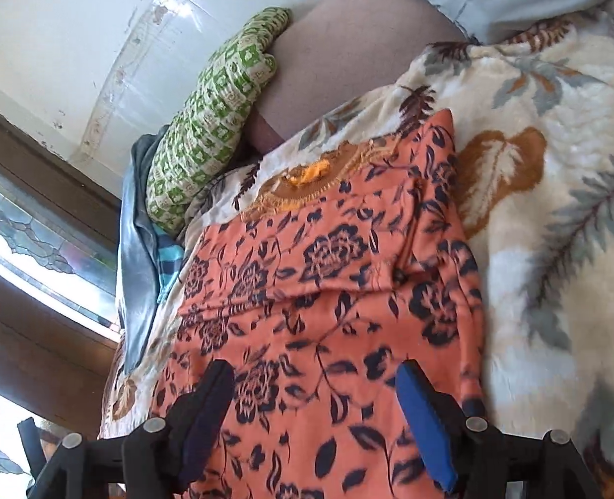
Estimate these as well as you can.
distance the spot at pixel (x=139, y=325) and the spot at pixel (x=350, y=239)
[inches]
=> 23.8
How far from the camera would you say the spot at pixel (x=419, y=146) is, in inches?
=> 12.1
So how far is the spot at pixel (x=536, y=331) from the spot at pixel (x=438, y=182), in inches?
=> 6.5
